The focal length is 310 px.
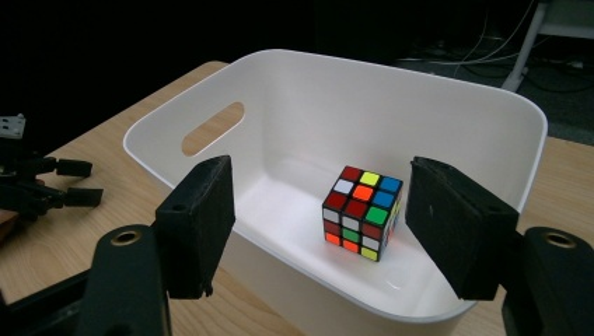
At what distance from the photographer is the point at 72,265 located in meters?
0.338

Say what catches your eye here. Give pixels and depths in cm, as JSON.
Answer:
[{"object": "white tub", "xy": [449, 90], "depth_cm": 23.0}, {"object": "multicoloured puzzle cube", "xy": [363, 212], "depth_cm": 25.6}]

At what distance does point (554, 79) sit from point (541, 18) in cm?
35.9

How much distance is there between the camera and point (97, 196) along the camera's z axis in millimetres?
390

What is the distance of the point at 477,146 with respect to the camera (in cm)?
23.7

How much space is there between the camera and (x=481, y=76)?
1.617m

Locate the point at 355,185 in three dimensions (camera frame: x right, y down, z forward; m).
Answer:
(0.053, 0.016, 0.278)

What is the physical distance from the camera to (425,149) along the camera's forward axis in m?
0.271

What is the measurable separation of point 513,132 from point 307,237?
0.655 feet

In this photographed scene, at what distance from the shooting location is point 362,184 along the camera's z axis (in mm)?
278

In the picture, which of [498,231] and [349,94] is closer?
[498,231]

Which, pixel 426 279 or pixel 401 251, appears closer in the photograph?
pixel 426 279

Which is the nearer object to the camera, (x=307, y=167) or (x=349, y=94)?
(x=349, y=94)

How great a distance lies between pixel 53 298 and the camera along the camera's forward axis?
0.198ft

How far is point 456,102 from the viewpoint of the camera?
23.1cm

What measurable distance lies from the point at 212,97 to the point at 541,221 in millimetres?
340

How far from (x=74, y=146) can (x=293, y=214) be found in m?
0.429

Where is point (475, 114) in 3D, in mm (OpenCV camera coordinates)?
(133, -40, 225)
